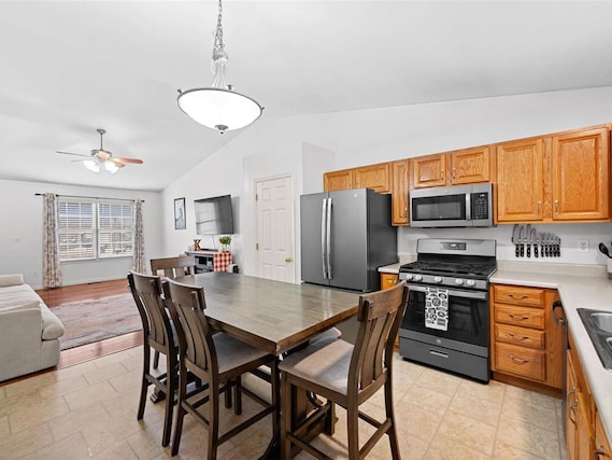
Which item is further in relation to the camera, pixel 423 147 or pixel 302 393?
pixel 423 147

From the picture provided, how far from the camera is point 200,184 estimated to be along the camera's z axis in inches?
258

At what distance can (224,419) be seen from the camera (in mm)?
2054

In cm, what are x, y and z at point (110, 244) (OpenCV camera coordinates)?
(-519, 37, 749)

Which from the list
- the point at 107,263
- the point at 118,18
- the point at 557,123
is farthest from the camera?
the point at 107,263

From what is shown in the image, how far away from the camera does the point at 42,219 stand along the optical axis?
251 inches

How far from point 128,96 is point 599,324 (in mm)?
5033

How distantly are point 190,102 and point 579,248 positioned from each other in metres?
3.33

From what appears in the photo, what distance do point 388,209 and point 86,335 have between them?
4.10m

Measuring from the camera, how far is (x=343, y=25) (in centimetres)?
197

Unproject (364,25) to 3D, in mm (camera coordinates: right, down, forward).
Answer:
(395, -1391, 1937)

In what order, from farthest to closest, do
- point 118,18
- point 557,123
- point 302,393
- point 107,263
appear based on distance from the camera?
point 107,263
point 557,123
point 118,18
point 302,393

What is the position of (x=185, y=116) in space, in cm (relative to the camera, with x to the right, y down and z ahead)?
(-193, -181, 454)

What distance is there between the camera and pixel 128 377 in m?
2.60

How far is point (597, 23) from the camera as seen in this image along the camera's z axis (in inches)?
63.5

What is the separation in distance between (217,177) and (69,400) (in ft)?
14.9

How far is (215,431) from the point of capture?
1.52 meters

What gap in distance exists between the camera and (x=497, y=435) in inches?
72.9

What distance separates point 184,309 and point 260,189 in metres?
2.95

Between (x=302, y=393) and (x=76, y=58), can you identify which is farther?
(x=76, y=58)

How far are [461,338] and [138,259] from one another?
26.2ft

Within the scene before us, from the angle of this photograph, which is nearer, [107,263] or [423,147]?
[423,147]

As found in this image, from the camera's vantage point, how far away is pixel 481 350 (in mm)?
2419
